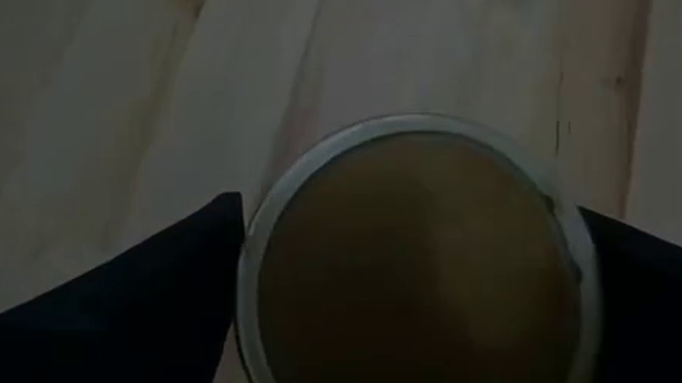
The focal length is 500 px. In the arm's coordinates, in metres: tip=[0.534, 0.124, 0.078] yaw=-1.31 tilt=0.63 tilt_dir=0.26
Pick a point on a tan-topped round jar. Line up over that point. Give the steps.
Tan-topped round jar: pixel (416, 265)
Where the gripper would land: (399, 214)
Offset right in the picture ≈ 0.000 m
Offset up in the picture ≈ -0.011 m
Picture right, in the arm's axes = (cos(yaw), sin(yaw)) = (cos(-1.31), sin(-1.31)) = (0.258, -0.966)
Picture up, in the arm's axes = (-sin(yaw), cos(yaw)) = (0.966, 0.258)
Move = offset right * picture right + offset up * picture up = 0.000 * (0.258, -0.966) + (-0.011) * (0.966, 0.258) = (-0.011, -0.003) m
Goal = tip + move = (0.534, 0.124) + (-0.011, -0.003) = (0.523, 0.121) m
Length of the move = sqrt((-0.011)^2 + (-0.003)^2) = 0.011 m
Lined up to begin with (within 0.02 m)? 0.011 < 0.02, so yes
